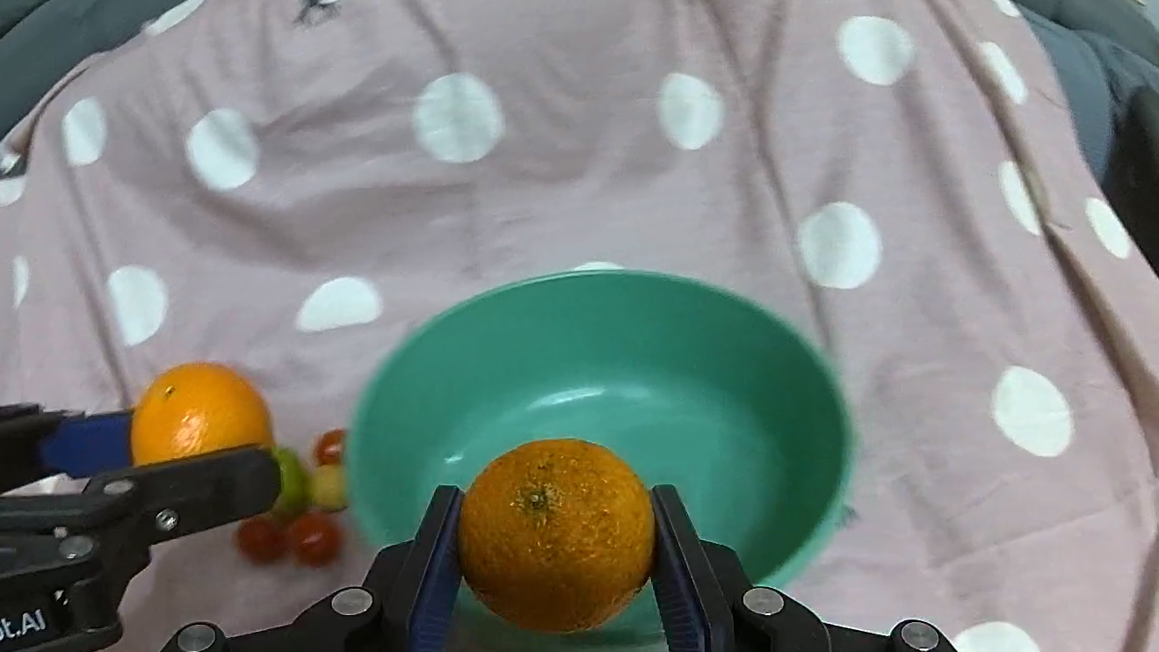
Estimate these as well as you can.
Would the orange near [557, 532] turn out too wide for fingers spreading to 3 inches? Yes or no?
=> no
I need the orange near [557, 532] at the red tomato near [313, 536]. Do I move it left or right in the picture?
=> left
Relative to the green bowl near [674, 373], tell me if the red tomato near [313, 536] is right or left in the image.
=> left
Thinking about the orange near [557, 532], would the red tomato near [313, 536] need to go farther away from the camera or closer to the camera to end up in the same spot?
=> closer
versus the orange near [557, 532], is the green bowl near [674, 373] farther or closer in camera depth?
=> farther
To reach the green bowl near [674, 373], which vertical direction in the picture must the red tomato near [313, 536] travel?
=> up
